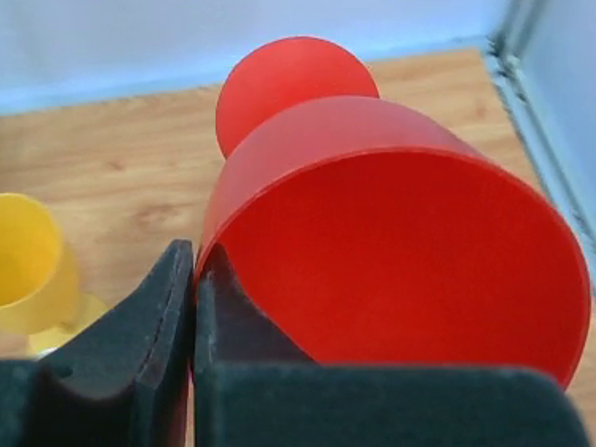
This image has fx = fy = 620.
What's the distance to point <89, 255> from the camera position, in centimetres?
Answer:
Its depth is about 55.2 cm.
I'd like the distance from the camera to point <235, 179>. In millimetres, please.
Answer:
About 135 mm.
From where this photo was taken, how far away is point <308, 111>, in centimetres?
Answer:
The camera is 15.2 cm from point <308, 111>.
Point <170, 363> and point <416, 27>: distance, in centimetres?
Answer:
roughly 65.4 cm
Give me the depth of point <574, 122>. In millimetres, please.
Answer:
637 mm, roughly.
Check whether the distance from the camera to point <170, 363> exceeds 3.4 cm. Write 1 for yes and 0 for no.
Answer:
1
